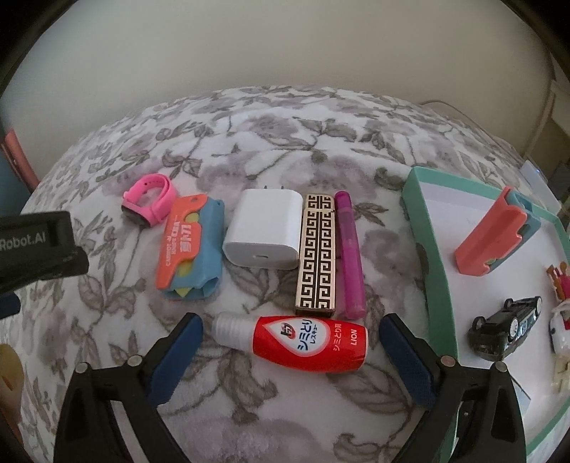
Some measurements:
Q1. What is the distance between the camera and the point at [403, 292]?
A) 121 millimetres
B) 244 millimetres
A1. A)

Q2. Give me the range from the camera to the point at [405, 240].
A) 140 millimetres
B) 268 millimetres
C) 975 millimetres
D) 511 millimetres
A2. A)

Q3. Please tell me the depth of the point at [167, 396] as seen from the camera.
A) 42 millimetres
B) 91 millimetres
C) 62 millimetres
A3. C)

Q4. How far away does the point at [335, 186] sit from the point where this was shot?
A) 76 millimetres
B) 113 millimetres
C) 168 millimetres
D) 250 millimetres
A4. C)

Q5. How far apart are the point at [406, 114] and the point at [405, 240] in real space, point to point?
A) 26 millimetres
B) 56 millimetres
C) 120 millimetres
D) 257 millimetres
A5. D)

